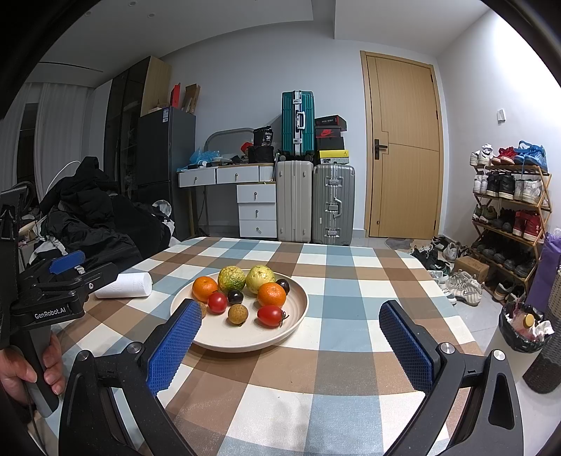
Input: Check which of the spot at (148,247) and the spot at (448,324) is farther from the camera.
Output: spot at (148,247)
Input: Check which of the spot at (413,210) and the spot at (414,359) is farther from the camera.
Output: spot at (413,210)
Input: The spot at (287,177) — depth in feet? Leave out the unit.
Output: 6.8
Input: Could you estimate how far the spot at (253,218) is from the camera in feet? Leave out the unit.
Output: 7.2
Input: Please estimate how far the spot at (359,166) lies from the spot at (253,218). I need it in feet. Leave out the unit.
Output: 4.5
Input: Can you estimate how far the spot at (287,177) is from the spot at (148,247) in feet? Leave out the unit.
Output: 5.2
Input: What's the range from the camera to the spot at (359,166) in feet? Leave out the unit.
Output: 7.8
